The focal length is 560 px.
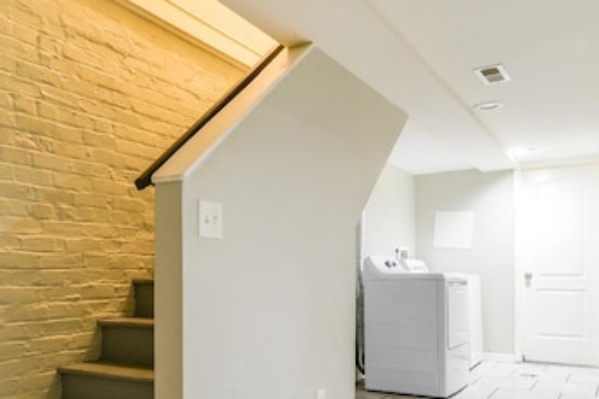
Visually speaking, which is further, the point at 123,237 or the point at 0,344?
the point at 123,237

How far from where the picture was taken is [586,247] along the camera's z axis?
6.04 m

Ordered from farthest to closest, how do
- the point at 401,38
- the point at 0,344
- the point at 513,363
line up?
the point at 513,363, the point at 401,38, the point at 0,344

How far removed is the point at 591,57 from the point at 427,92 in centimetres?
84

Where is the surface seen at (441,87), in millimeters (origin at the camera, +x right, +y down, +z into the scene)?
(815, -640, 3438)

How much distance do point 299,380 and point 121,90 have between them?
1.69 meters

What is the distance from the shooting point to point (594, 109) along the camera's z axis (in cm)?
419

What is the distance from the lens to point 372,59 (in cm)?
284

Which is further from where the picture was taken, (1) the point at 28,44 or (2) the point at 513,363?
(2) the point at 513,363

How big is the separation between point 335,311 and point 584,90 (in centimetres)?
217

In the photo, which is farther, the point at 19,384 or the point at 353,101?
the point at 353,101

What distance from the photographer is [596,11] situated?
2593 millimetres

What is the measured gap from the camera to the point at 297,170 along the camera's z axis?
259 centimetres

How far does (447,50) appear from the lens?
293 centimetres

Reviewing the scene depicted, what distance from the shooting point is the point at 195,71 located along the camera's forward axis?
3430 mm

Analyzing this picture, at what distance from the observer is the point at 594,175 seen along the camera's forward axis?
609 centimetres

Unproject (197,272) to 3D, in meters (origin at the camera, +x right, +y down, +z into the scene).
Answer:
(-0.36, 0.26, 1.95)

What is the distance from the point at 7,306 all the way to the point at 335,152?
168 centimetres

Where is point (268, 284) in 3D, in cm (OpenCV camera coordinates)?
(-14, 36, 237)

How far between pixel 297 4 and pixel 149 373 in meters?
1.58

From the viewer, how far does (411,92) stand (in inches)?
135

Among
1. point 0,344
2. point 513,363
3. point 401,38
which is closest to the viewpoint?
point 0,344

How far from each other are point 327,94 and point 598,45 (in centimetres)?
140
